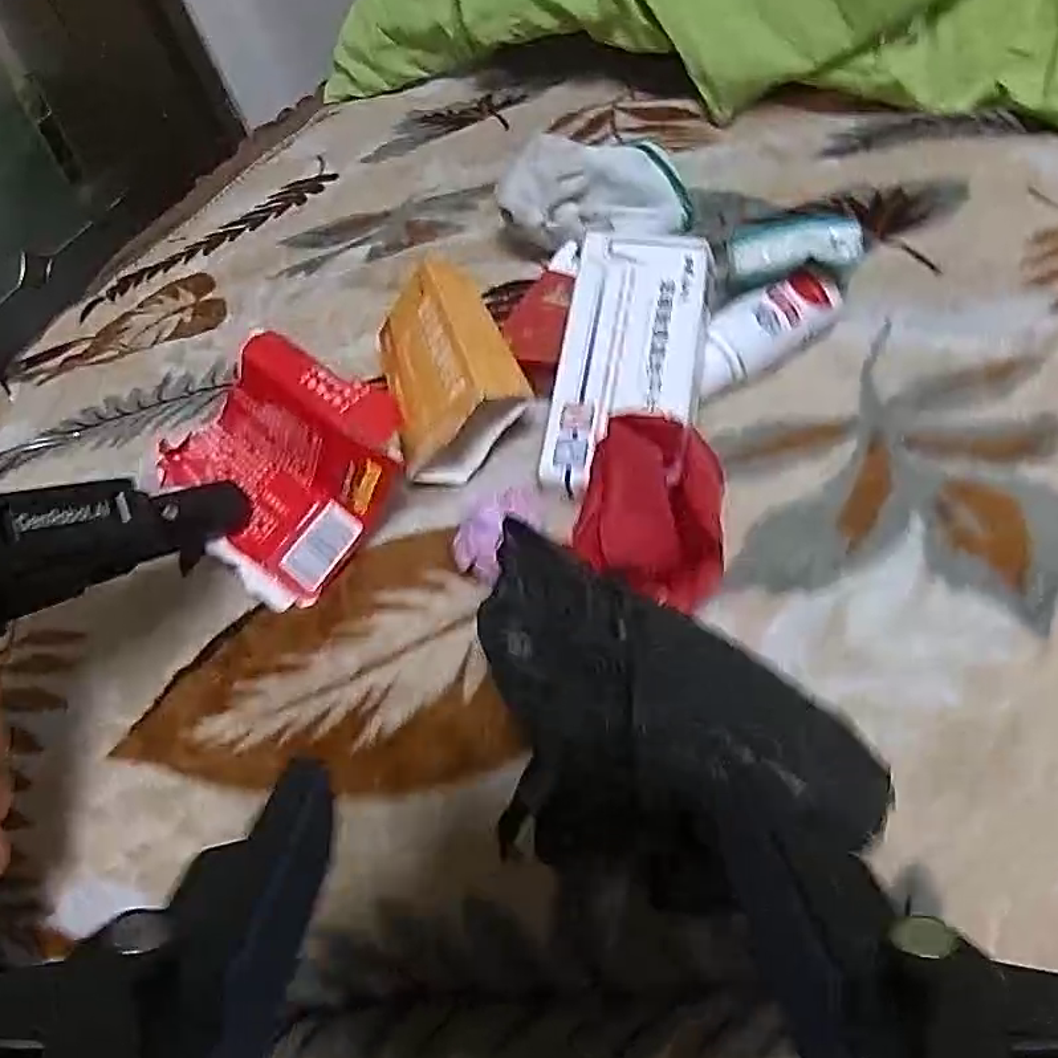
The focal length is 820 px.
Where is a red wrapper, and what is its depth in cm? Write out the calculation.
Pixel: (655, 507)
Edge pixels: (589, 486), (723, 530)
Apparent span = sqrt((723 - 589)^2 + (530 - 486)^2) = 141 px
Real span: about 4.1 cm
Depth = focal length * real span / apparent span = 820 * 4.1 / 141 = 23.8 cm
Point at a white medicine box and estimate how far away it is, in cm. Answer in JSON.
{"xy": [626, 345], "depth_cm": 29.3}
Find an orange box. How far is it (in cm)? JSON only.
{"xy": [440, 366], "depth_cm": 31.2}
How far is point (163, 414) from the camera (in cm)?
41.4
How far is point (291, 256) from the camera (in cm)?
50.7
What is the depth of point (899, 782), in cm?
19.0
